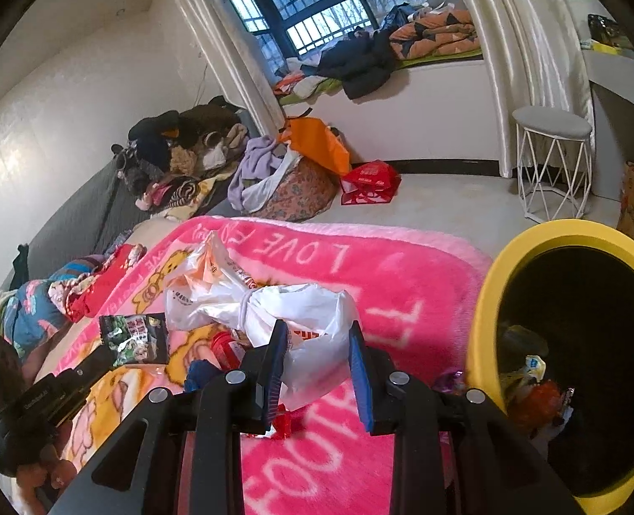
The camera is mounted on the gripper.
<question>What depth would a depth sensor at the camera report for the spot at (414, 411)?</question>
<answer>In this image, the depth of the spot at (414, 411) is roughly 61 mm.</answer>
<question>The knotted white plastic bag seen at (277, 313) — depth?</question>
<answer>Looking through the camera, the knotted white plastic bag seen at (277, 313) is about 134 mm away.</answer>
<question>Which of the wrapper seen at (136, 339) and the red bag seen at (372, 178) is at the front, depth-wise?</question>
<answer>Of the red bag seen at (372, 178) and the wrapper seen at (136, 339), the one nearer the lens is the wrapper.</answer>
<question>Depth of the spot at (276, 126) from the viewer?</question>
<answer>The distance between the lens and the spot at (276, 126) is 1684 mm.</answer>
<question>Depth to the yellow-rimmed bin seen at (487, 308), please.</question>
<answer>The z-distance from the camera to the yellow-rimmed bin seen at (487, 308) is 153 mm.</answer>
